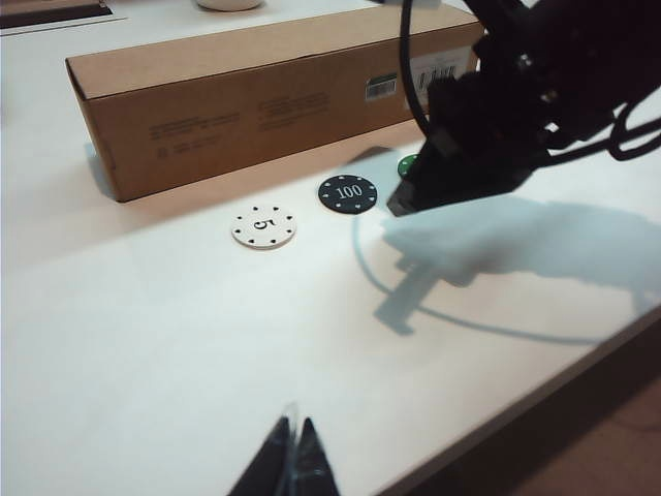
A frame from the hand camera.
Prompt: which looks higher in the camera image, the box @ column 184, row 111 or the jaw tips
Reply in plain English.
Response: The box @ column 184, row 111 is higher in the camera image.

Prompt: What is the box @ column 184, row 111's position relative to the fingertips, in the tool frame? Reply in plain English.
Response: Travel 8.5 cm to the left, 1.6 cm up and 21.8 cm forward.

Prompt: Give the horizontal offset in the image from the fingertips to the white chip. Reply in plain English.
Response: Just about 3.5 cm to the left.

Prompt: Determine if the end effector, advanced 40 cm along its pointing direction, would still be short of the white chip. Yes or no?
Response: No.

